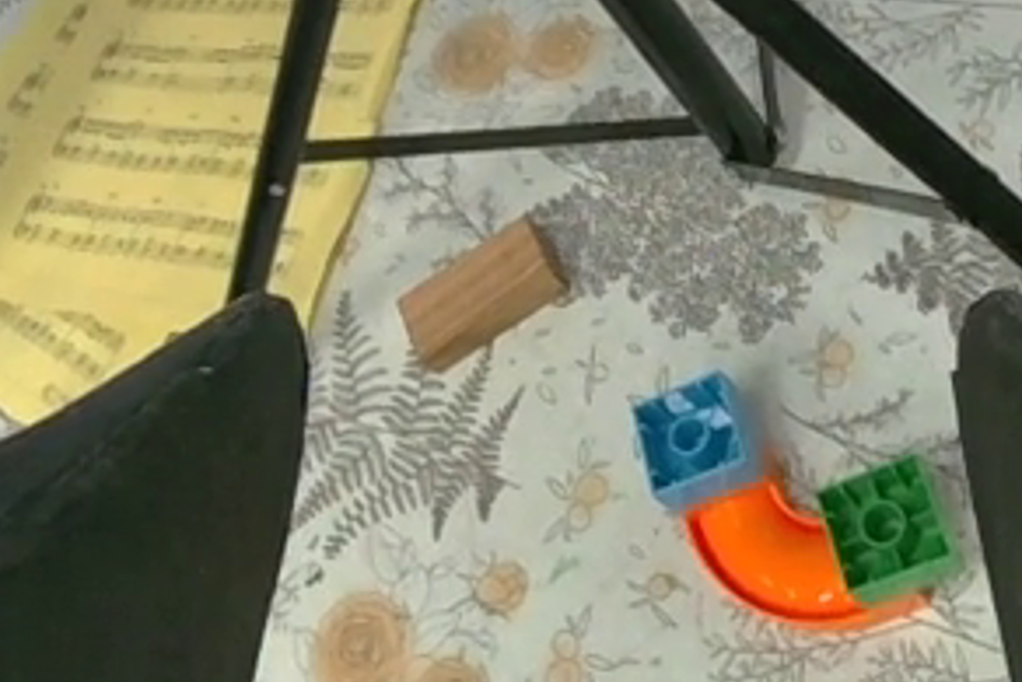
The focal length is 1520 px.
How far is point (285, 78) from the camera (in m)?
0.347
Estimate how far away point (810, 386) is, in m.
0.496
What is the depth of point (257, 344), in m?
0.131
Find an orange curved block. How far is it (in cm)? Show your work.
Position in the image: (761, 540)
Edges: (708, 505), (870, 627)
Apparent size = √((870 − 708)² + (627 − 505)²) = 203 px
Real size ≈ 6.2 cm
Depth = focal length × real size / apparent size = 1520 × 6.2 / 203 = 46.4 cm
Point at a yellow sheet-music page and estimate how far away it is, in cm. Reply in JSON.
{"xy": [40, 267], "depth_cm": 67.7}
